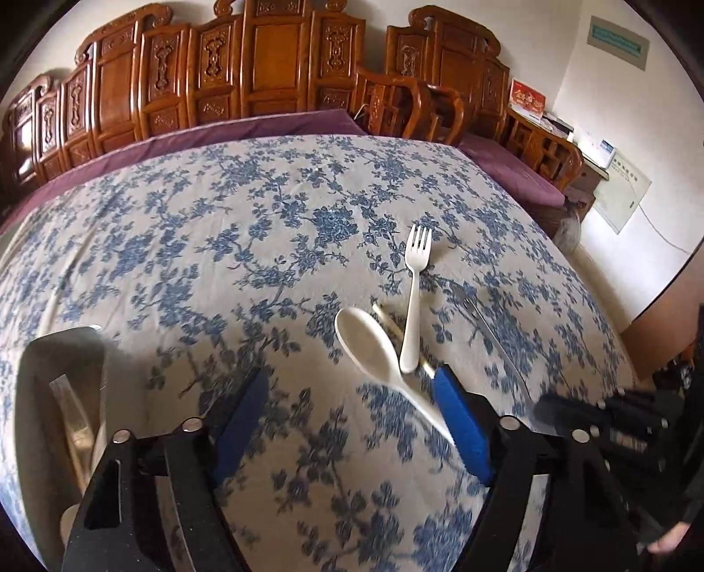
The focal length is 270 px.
[INFO] which nearer the pale chopstick located at x=394, y=329 vs the spot at x=413, y=139: The pale chopstick located at x=394, y=329.
[INFO] the white fork located at x=414, y=299 depth estimate: 22.5 cm.
[INFO] depth difference (the spot at x=512, y=267 farther than the cream spoon located at x=372, y=352): 9.7 cm.
[INFO] the spot at x=533, y=133 range from camera: 88.9 cm.
[INFO] sensor-to-thin metal fork located at x=489, y=330 distance: 22.7 cm.
